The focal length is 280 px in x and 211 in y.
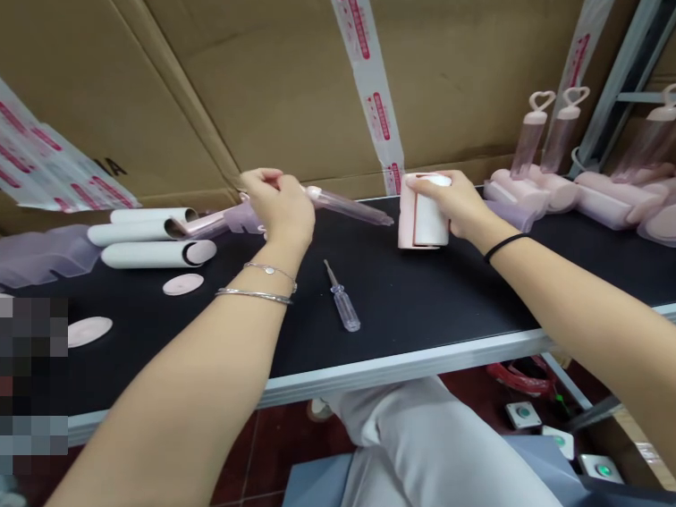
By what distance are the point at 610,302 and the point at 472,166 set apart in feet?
1.349

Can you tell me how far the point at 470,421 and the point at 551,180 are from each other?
17.13 inches

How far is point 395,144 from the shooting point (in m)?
0.454

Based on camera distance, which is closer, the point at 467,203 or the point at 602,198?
the point at 467,203

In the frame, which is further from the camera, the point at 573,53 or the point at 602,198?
the point at 573,53

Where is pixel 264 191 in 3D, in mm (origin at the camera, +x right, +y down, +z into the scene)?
(-67, -79, 287)

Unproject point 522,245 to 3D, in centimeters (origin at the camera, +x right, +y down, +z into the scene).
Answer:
(16.2, -0.9, 22.3)

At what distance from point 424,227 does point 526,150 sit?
0.196m

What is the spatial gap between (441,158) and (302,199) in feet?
1.057

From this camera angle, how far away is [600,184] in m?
0.315

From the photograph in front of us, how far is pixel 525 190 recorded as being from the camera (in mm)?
328

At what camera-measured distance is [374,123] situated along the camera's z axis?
16.96 inches

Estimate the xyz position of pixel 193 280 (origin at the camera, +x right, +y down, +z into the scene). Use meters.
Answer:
(-0.160, 0.040, 0.364)

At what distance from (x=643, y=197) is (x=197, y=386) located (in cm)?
47.8

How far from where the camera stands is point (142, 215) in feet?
1.551

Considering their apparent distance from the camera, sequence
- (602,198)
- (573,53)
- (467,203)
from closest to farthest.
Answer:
(467,203), (602,198), (573,53)

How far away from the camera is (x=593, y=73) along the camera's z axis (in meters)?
0.366

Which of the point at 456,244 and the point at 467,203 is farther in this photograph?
the point at 456,244

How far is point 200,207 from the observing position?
0.524 m

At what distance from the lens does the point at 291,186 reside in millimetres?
286

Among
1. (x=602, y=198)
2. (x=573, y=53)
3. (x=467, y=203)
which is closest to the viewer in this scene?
(x=467, y=203)

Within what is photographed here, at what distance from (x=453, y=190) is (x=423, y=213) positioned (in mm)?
51

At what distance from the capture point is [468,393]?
0.931 metres
